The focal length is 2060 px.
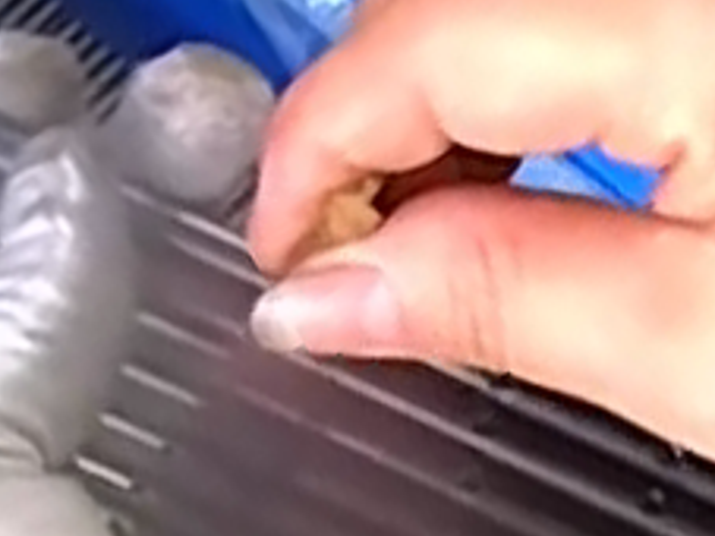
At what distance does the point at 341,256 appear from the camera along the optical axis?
0.868ft

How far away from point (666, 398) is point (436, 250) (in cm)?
3.4

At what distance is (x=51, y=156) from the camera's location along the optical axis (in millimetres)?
285

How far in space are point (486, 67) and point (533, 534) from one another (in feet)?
0.28

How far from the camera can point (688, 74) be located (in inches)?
9.17

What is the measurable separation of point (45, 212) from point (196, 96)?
1.22 inches

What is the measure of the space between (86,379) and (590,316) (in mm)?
68

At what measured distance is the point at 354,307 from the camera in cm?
26.5

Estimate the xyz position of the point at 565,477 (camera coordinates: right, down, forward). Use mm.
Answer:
(30, 30, 303)

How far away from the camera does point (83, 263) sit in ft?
0.91

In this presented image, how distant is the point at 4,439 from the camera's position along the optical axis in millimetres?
257

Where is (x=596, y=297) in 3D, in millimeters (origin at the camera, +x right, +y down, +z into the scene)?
(29, 4, 251)

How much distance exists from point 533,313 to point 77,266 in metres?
0.06

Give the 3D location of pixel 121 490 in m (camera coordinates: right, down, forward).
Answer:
(-0.033, 0.031, 0.288)

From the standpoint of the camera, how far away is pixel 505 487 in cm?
30.2

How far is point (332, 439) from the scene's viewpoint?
300 mm

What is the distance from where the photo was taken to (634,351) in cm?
25.1
